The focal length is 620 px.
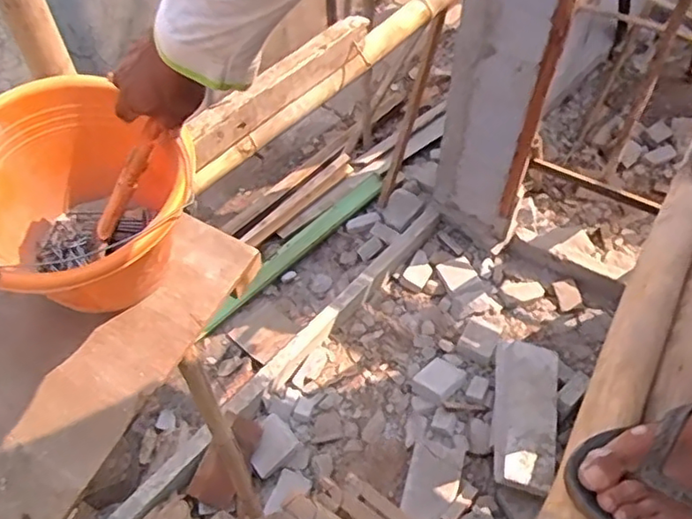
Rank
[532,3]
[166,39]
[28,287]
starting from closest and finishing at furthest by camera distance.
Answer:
[166,39] → [28,287] → [532,3]

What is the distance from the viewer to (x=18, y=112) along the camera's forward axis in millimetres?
677

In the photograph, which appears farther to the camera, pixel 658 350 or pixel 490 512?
pixel 490 512

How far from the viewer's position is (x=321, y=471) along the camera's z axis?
2831 mm

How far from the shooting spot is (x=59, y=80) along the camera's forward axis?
2.258 ft

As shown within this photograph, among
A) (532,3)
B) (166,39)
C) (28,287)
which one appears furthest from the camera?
(532,3)

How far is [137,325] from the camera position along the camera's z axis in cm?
73.5

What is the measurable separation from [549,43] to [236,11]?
2311mm

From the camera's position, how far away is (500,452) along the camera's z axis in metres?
2.612

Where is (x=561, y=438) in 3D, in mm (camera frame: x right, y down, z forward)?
(923, 765, 2671)

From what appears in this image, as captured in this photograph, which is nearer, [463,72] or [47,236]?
[47,236]

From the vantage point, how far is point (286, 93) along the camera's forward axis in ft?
3.463

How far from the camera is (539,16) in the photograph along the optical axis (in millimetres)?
2423

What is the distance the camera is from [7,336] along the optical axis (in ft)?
2.356

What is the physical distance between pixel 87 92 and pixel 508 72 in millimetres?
2184

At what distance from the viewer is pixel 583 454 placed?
60.5 centimetres

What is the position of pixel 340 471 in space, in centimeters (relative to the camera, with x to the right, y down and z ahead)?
(-2.6, 95.6, 280.2)

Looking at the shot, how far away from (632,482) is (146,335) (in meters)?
0.532

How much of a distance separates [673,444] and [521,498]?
7.220 ft

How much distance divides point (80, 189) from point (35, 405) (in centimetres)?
26.7

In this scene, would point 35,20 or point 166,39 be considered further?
point 35,20

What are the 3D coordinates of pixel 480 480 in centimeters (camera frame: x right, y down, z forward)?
(59.4, 97.6, 275.0)

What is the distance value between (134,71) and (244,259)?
0.289m
